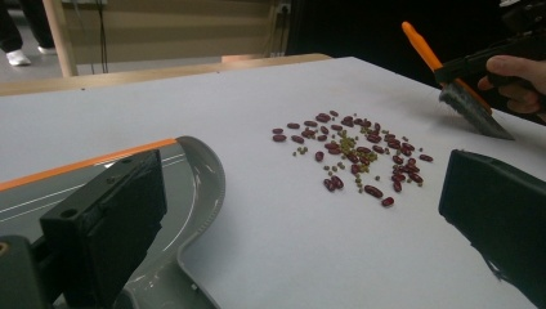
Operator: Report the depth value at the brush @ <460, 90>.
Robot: That's 394 millimetres.
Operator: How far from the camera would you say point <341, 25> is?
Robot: Looks like 1216 millimetres.
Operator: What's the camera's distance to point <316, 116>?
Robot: Approximately 384 millimetres.
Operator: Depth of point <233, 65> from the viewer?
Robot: Approximately 586 millimetres.
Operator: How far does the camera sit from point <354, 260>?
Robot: About 195 millimetres.
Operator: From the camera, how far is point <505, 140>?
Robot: Roughly 411 millimetres.
